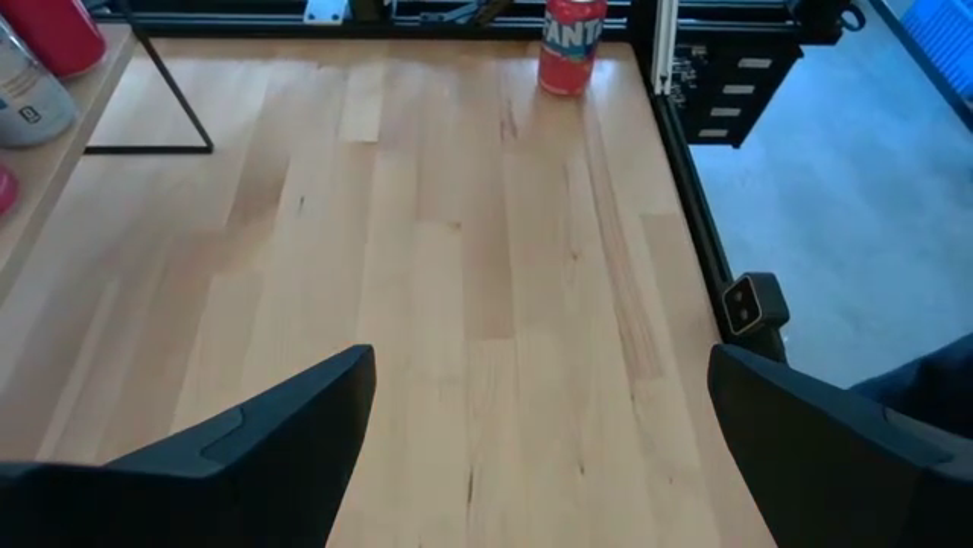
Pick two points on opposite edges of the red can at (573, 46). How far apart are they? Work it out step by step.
Actual span ≈ 5.9 cm
Edges: (543, 42), (595, 49)
Apparent span = sqrt((595 - 543)^2 + (49 - 42)^2) = 52 px
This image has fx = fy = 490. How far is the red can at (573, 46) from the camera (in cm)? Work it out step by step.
Distance = focal length * actual span / apparent span = 490 * 5.9 / 52 = 55.6 cm
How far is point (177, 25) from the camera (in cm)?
62.8
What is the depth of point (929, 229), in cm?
162.4
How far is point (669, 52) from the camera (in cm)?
60.7
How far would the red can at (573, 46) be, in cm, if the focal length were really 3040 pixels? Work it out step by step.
Distance = focal length * actual span / apparent span = 3040 * 5.9 / 52 = 344.9 cm
